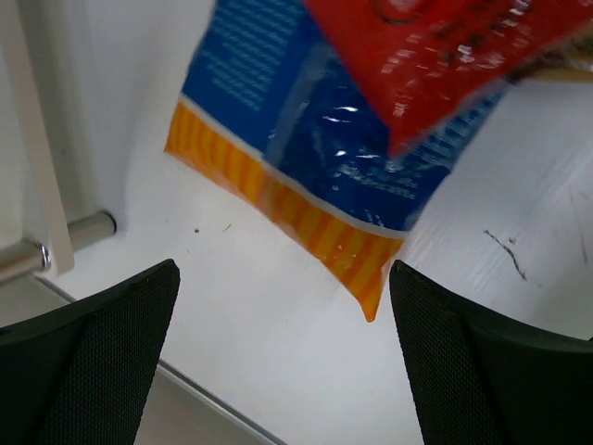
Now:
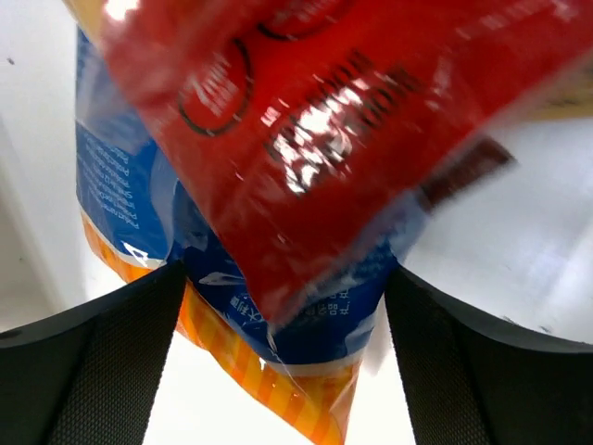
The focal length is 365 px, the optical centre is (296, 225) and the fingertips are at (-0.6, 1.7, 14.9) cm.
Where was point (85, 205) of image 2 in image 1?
[197, 96]
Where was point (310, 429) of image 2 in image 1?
[361, 287]
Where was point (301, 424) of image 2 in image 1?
[355, 282]
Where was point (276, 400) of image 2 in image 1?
[342, 260]
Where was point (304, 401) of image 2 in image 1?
[364, 261]
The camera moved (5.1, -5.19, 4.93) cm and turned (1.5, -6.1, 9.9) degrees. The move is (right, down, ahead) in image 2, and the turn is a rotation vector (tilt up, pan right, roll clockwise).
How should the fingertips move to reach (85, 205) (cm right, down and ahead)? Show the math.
Same point in image 1: (197, 96)
Lens distortion: small
Without the rotation = (197, 96) rotated by (-1.5, 6.1, -9.9) degrees = (219, 125)
Parallax in x = 219 - 85 = 134 px
Pixels from centre = 219 - 296 = -77 px
Depth = (focal length * move right - pixels from centre * move ahead) / parallax = (365 * 5.1 - (-77) * 4.93) / 134 = (1861.5 - (-379.61)) / 134 = 2241.11 / 134 = 16.7 cm
Right of the camera = (x - centre x) * depth / focal length = (85 - 296) * 16.7 / 365 = -9.7 cm
Down from the camera = (y - centre y) * depth / focal length = (205 - 225) * 16.7 / 365 = -0.9 cm
Offset = (right, down, depth) - fingertips = (-9.7, -0.9, 16.7) - (-0.6, 1.7, 14.9) = (-9.1, -2.6, 1.8) cm
If I closed now, would that point be between the fingertips? no
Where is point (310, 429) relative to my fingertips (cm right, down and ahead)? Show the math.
Same point in image 1: (361, 287)
Lens distortion: small
Without the rotation = (361, 287) rotated by (-1.5, 6.1, -9.9) degrees = (413, 283)
Parallax in y = 283 - 429 = -146 px
Pixels from centre = 283 - 225 = 58 px
Depth = (focal length * move down - pixels from centre * move ahead) / parallax = (365 * (-5.19) - 58 * 4.93) / (-146) = (-1894.35 - 285.94) / (-146) = -2180.29 / (-146) = 14.9 cm
Right of the camera = (x - centre x) * depth / focal length = (310 - 296) * 14.9 / 365 = 0.6 cm
Down from the camera = (y - centre y) * depth / focal length = (429 - 225) * 14.9 / 365 = 8.3 cm
Offset = (right, down, depth) - fingertips = (0.6, 8.3, 14.9) - (-0.6, 1.7, 14.9) = (1.2, 6.6, 0.0) cm
If I closed now, would that point be between the fingertips? no
